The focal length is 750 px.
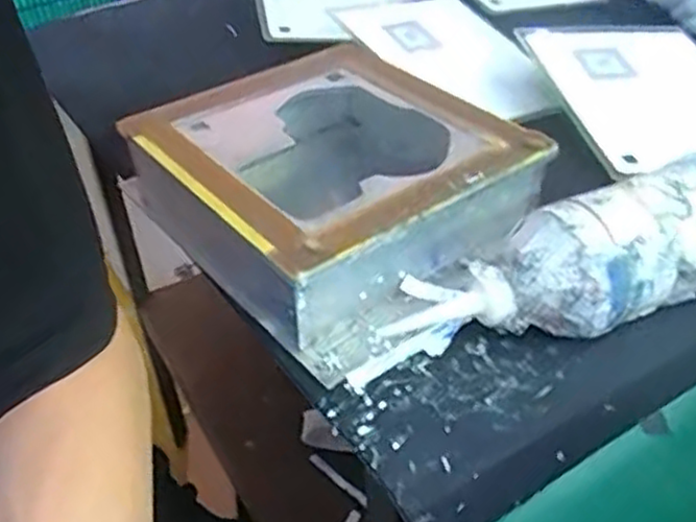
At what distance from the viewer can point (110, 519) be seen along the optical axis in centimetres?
28.4

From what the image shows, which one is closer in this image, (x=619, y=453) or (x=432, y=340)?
(x=619, y=453)

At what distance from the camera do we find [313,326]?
0.416 m

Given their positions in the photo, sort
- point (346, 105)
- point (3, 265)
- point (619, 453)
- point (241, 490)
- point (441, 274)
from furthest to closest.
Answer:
point (241, 490)
point (346, 105)
point (441, 274)
point (619, 453)
point (3, 265)

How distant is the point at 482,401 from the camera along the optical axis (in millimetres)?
386

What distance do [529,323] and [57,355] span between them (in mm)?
238

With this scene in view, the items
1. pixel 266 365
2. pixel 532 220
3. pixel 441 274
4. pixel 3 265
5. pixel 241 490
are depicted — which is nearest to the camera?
pixel 3 265

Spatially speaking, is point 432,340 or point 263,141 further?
point 263,141

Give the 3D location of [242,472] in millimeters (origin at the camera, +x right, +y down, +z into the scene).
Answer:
(-117, 235, 831)

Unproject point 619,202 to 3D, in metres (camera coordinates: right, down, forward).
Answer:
(0.142, -0.031, 0.399)

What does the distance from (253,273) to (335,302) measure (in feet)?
0.164

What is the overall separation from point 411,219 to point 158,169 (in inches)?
6.76

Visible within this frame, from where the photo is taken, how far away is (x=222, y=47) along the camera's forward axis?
28.56 inches

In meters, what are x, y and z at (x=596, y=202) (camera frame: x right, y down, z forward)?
(0.130, -0.031, 0.397)

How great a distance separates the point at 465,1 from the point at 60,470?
547 mm

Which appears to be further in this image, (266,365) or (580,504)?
(266,365)

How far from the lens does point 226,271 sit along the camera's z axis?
17.60 inches

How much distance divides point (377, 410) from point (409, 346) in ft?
0.160

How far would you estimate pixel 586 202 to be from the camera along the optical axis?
15.66 inches

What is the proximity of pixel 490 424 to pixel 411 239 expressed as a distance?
10.9 cm

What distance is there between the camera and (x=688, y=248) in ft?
1.297

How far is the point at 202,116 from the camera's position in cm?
50.9

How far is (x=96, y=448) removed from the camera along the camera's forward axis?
305mm
